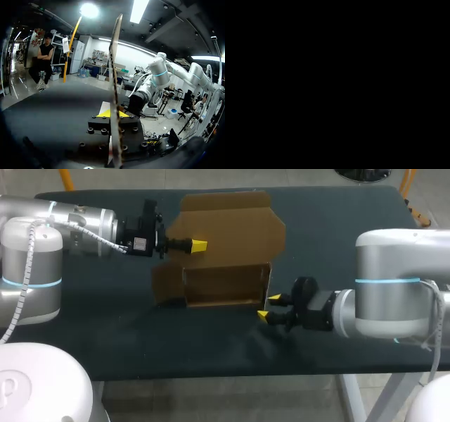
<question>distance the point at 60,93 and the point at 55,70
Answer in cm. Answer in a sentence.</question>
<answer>Between the point at 60,93 and the point at 55,70, the distance is 290 centimeters.</answer>
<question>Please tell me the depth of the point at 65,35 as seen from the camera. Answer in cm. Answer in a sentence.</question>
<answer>The camera sees the point at 65,35 at a depth of 229 centimeters.</answer>
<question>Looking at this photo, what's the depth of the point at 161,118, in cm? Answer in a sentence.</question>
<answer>The depth at the point at 161,118 is 169 centimeters.</answer>
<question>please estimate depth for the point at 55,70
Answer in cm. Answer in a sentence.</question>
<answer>The depth of the point at 55,70 is 241 centimeters.</answer>
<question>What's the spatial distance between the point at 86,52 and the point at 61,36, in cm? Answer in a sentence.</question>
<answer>The vector from the point at 86,52 to the point at 61,36 has a length of 235 centimeters.</answer>
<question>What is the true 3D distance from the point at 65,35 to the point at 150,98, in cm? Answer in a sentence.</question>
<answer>The distance separating the point at 65,35 and the point at 150,98 is roughly 373 centimeters.</answer>
